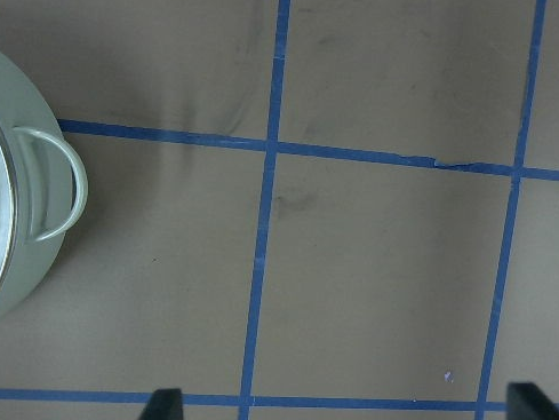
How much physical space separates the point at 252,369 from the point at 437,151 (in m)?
0.264

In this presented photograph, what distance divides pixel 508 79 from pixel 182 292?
356mm

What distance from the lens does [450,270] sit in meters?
0.500

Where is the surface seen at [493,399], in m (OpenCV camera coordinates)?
(0.215, 0.191, 0.526)

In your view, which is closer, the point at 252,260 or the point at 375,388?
the point at 252,260

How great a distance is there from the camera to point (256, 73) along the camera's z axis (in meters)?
0.454

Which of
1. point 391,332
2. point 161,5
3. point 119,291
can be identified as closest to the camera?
point 161,5

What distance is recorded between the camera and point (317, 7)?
45.1 cm

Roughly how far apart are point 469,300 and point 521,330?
0.218 ft

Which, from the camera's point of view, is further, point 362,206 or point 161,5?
point 362,206

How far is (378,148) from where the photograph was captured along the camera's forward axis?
47.5cm

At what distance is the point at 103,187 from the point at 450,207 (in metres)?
0.313

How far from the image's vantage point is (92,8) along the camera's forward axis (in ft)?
1.422

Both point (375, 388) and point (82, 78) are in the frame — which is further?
point (375, 388)

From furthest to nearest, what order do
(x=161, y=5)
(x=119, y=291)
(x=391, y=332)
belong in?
1. (x=391, y=332)
2. (x=119, y=291)
3. (x=161, y=5)

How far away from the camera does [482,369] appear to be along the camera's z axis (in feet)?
1.705

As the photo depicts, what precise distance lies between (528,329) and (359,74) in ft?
0.992

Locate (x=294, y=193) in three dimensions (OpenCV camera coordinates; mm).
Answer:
(13, -14, 474)

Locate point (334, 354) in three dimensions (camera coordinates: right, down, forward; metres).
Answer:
(0.052, 0.136, 0.500)

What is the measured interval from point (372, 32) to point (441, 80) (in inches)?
3.05

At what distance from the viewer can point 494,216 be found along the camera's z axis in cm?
49.7

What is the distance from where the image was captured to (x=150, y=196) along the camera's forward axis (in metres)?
0.461

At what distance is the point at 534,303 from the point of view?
0.515 m
